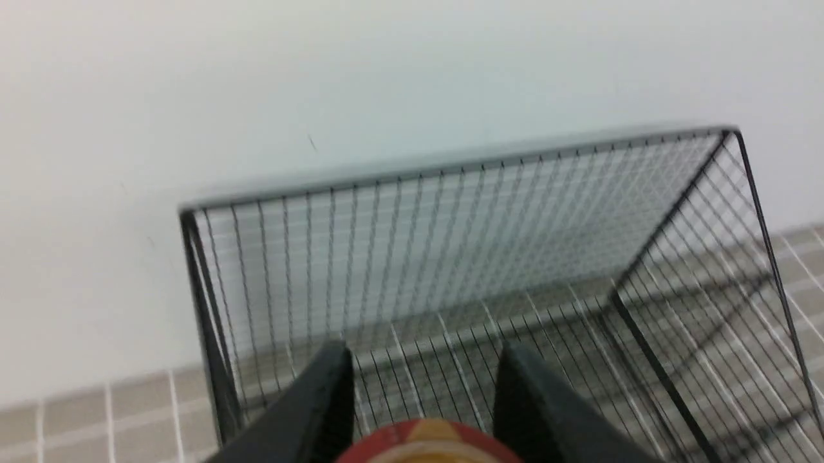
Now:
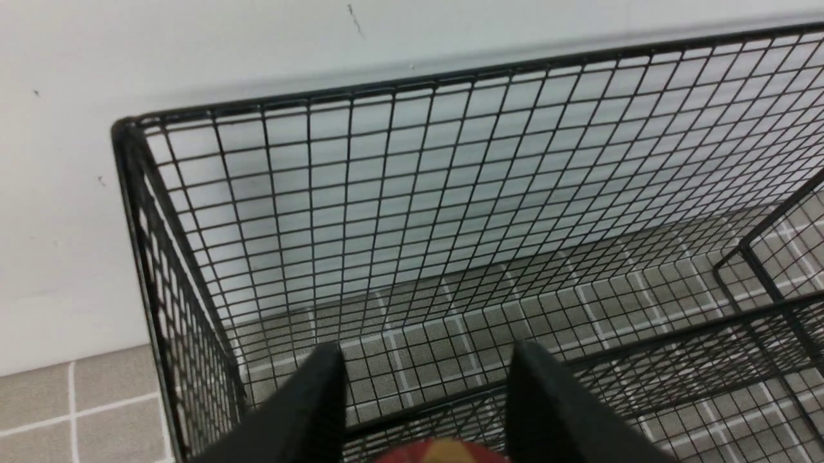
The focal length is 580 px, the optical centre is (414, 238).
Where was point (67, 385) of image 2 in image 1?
[105, 401]
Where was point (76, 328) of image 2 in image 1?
[117, 357]
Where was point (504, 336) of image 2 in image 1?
[435, 368]
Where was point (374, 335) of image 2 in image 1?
hidden
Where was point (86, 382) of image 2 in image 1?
[119, 399]
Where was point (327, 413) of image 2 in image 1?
on the gripper
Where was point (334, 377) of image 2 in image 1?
on the gripper
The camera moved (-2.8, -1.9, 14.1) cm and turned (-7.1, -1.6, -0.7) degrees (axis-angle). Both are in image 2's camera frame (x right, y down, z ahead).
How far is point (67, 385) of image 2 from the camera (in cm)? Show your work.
Same point in image 1: (105, 401)
Lens distortion: small
With the camera's turn undone = (105, 401) rotated by (7.1, 1.6, 0.7) degrees = (132, 320)
Shift in x = 132 - 67 = 65 px
Pixels from centre = 132 - 414 = -282 px
Depth = (focal length * move right - pixels from centre * move ahead) / shift = (580 * (-2.8) - (-282) * 14.1) / 65 = (-1624 - (-3976.2)) / 65 = 2352.2 / 65 = 36.2 cm
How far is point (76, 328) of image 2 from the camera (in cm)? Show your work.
Same point in image 1: (117, 357)
Lens distortion: small
With the camera's turn undone = (117, 357) rotated by (7.1, 1.6, 0.7) degrees = (141, 279)
Shift in x = 141 - 76 = 65 px
Pixels from centre = 141 - 414 = -273 px
Depth = (focal length * move right - pixels from centre * move ahead) / shift = (580 * (-2.8) - (-273) * 14.1) / 65 = (-1624 - (-3849.3)) / 65 = 2225.3 / 65 = 34.2 cm
